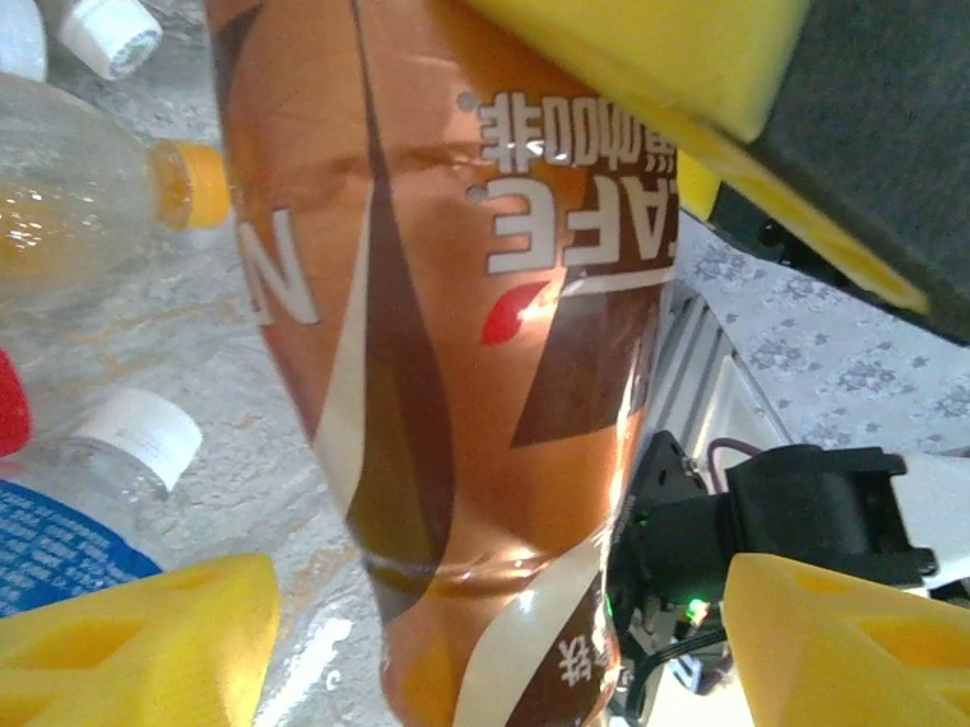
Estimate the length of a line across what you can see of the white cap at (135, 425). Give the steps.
Real span ≈ 2.8 cm
Edges: (102, 406), (191, 459)
Span in the image = √((191 - 102)² + (459 - 406)²) = 104 px
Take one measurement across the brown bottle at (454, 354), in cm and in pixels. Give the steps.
Real span ≈ 4.3 cm
Edges: (284, 376), (656, 329)
Span in the image = √((656 - 284)² + (376 - 329)²) = 375 px
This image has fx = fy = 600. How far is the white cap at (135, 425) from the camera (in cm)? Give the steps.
Depth = focal length × real span / span in the image = 600 × 2.8 / 104 = 16.2 cm
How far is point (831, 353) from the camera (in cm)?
58.3
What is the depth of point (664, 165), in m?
0.063
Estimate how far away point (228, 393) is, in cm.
23.6
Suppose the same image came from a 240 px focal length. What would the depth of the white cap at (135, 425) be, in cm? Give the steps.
Depth = focal length × real span / span in the image = 240 × 2.8 / 104 = 6.5 cm
